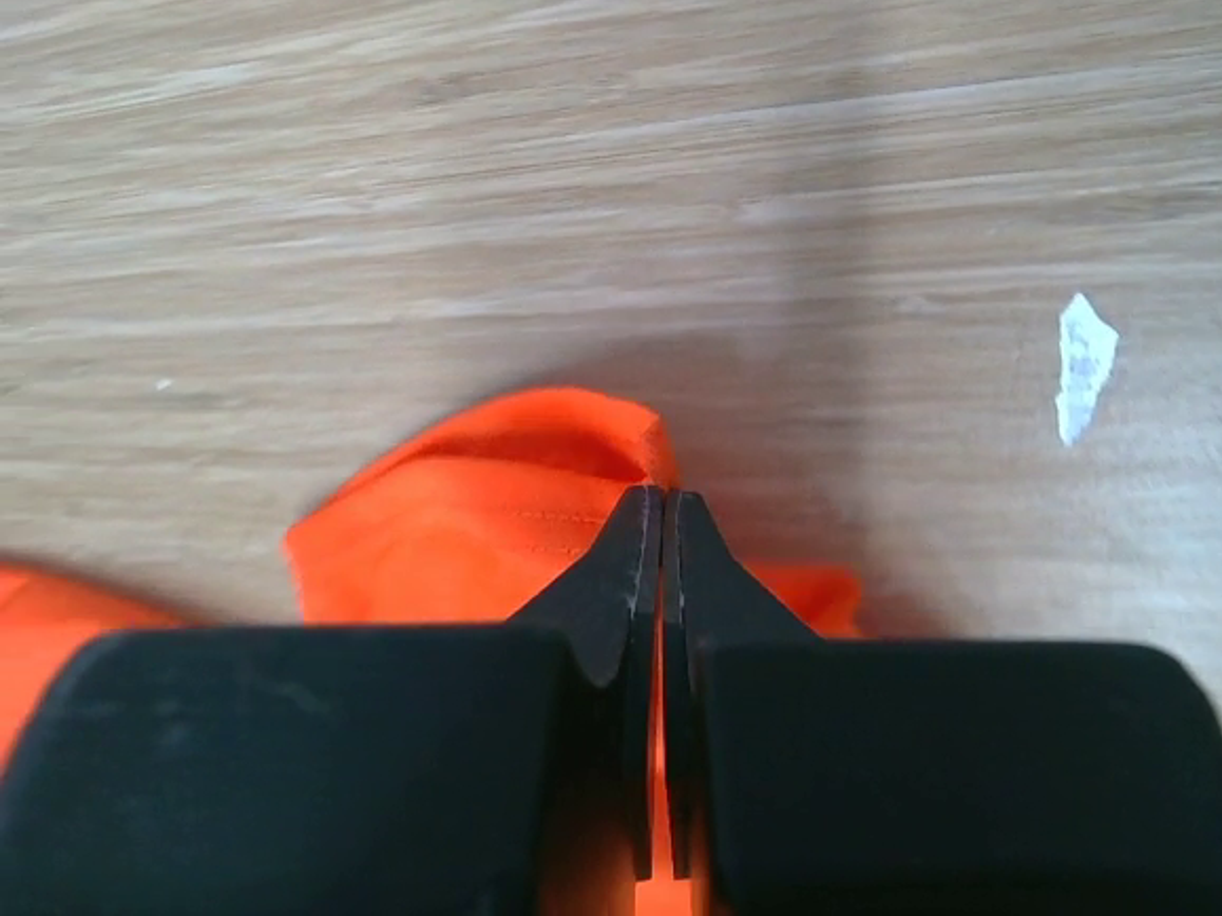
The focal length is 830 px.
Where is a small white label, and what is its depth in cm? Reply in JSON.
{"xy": [1090, 340], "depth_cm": 15.9}
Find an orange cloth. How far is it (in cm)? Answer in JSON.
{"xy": [456, 524], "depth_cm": 19.0}
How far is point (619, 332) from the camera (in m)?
0.190
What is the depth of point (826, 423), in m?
0.179
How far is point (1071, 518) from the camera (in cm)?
16.7
